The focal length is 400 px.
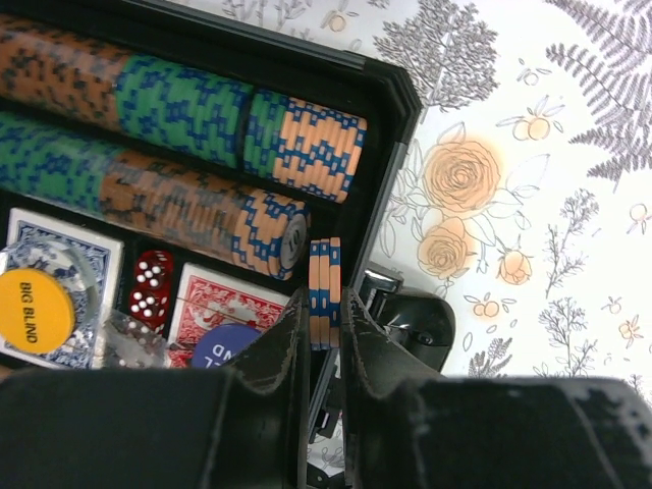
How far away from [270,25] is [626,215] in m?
0.207

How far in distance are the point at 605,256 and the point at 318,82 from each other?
0.563ft

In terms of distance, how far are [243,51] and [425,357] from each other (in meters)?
0.170

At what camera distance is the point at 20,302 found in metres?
0.210

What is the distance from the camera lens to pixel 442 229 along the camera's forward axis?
0.215 meters

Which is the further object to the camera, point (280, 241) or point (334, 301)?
point (280, 241)

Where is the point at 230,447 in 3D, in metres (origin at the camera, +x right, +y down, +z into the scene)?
(-0.011, 0.022, 0.042)

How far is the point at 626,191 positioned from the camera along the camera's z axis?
0.200 meters

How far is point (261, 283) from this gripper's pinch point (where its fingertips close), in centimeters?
6.8

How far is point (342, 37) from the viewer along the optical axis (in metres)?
0.202

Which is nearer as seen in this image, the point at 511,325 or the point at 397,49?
the point at 397,49

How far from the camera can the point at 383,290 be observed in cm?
18.1

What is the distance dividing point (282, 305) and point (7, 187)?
14.9cm

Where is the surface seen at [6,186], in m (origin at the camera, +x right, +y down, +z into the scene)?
(-0.161, -0.029, 0.196)

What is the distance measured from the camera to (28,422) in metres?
0.032

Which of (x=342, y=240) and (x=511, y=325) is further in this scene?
(x=511, y=325)

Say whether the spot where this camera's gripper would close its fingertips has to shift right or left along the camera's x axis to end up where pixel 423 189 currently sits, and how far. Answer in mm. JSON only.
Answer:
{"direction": "right", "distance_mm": 50}

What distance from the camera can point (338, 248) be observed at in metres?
0.135

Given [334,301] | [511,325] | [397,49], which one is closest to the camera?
[334,301]

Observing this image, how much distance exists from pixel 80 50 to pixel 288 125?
100mm

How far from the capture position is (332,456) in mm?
249

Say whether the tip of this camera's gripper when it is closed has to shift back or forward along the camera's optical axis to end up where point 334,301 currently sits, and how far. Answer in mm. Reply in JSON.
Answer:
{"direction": "back", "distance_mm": 23}

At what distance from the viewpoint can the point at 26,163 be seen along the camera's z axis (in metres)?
0.185

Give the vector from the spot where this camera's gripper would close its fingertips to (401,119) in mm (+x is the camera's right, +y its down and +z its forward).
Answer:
(30, -70, 10)

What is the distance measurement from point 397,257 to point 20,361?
23.1cm

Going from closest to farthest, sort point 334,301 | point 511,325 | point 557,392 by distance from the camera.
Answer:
1. point 557,392
2. point 334,301
3. point 511,325

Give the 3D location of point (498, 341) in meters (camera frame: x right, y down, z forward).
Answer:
(0.094, 0.054, 0.224)
